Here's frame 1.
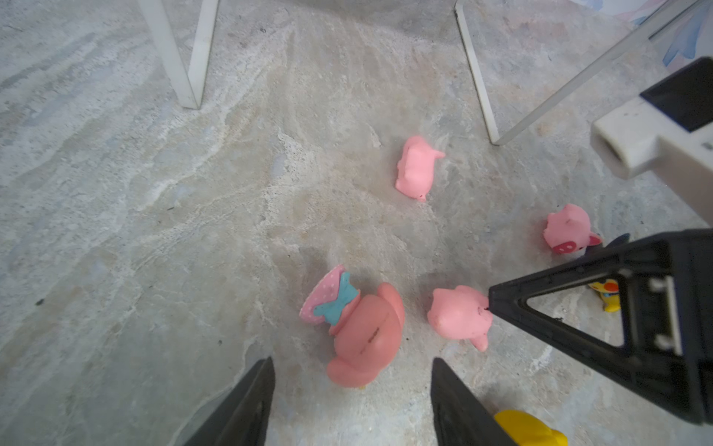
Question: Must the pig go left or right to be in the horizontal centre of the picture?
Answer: Left

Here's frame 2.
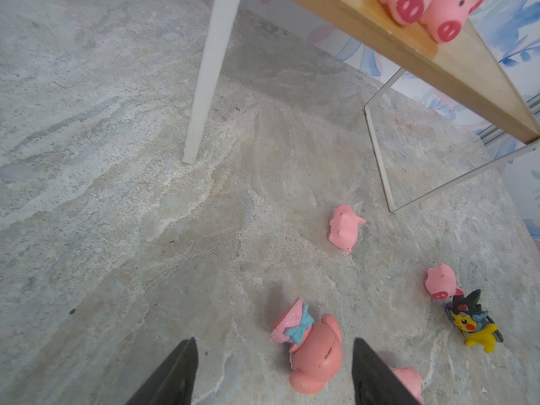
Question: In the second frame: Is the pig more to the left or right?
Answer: Right

